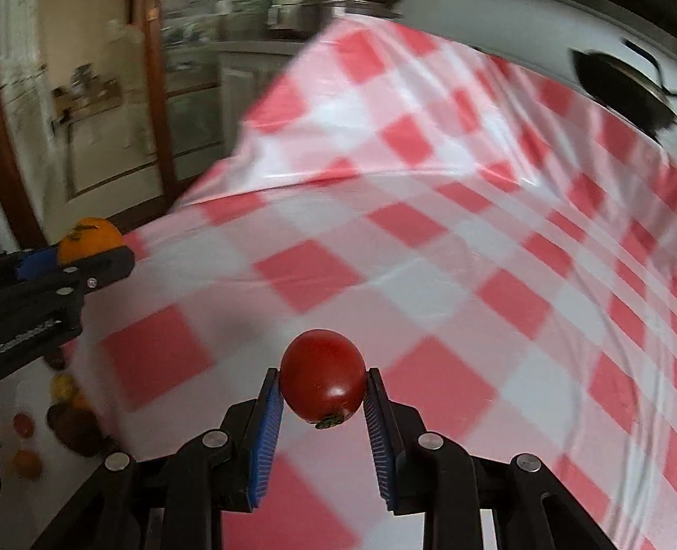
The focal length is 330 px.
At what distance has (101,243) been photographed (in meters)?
0.148

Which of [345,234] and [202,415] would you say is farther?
[345,234]

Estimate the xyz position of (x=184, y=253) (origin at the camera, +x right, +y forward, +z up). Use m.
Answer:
(-0.112, 0.222, 0.017)

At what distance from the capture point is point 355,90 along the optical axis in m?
0.298

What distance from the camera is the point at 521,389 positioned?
0.167 meters

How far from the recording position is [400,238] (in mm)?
262

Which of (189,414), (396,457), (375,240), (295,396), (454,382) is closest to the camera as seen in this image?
(396,457)

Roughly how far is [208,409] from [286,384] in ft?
0.213

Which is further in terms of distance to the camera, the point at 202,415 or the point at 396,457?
the point at 202,415

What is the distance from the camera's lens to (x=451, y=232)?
0.281 meters

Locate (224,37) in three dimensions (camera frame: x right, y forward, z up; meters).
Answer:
(-0.514, 1.189, 1.141)

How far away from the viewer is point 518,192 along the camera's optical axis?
386mm

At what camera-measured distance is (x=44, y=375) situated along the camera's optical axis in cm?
13.2

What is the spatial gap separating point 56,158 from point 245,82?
2632 millimetres

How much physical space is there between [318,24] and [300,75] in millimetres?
864

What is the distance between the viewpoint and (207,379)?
0.504ft

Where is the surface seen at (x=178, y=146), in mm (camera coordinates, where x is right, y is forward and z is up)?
(-791, 1417, 663)

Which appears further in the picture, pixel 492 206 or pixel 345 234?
pixel 492 206

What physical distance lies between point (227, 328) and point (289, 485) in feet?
0.311

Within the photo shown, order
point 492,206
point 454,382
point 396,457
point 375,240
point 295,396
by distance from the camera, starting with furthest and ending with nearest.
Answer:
point 492,206 → point 375,240 → point 454,382 → point 295,396 → point 396,457

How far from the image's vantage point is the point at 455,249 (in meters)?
0.261

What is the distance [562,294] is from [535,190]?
0.230 metres

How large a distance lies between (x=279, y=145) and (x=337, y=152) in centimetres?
6.0
